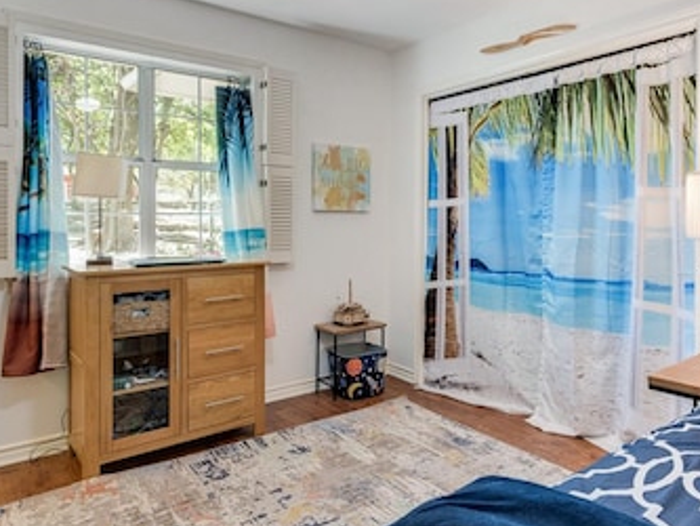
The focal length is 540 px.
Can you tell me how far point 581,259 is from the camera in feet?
9.44

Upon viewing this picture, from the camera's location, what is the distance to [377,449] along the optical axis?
113 inches

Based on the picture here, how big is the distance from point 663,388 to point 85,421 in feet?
8.17

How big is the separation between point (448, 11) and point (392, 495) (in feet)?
8.89

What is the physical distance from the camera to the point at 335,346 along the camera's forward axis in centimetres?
391

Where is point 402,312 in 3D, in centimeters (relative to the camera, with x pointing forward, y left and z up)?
(411, -42, -35)

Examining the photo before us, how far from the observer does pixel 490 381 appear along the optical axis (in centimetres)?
355

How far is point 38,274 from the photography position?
288cm

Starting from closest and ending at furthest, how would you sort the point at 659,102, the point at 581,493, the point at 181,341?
the point at 581,493, the point at 659,102, the point at 181,341

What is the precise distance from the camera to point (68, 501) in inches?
98.9

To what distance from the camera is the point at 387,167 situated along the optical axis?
162 inches

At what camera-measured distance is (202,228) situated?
349 cm

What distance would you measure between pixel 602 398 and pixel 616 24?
1.95 m

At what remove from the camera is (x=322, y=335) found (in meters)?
3.93

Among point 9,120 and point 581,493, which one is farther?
point 9,120

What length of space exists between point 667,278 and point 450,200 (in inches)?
61.2

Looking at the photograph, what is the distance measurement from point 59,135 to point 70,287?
0.79 metres

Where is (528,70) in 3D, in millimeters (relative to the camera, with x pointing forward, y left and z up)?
(3041, -1080, 1160)

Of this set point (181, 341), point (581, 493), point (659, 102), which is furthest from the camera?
point (181, 341)

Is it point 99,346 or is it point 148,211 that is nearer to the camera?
point 99,346

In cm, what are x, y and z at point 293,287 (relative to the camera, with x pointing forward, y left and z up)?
(378, 36, -14)

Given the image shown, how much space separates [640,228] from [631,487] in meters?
1.86

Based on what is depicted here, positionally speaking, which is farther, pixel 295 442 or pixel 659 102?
pixel 295 442
